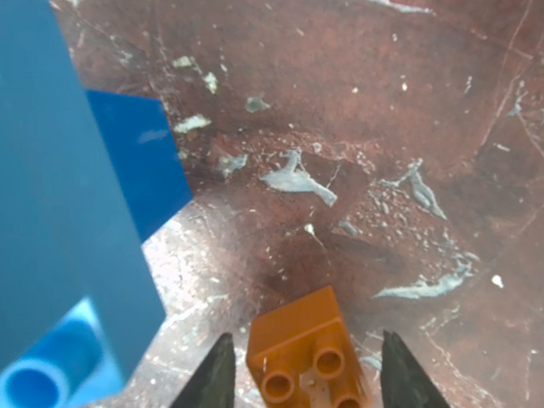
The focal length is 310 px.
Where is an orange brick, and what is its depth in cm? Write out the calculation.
Location: (303, 365)
Edges: (259, 389), (353, 348)
Span in the image = sqrt((353 - 259)**2 + (389 - 348)**2) = 103 px
Real span ~ 2.8 cm
Distance from the camera = focal length * real span / span in the image = 310 * 2.8 / 103 = 8.4 cm
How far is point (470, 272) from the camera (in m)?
0.116
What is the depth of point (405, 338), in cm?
11.8
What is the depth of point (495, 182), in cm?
11.2
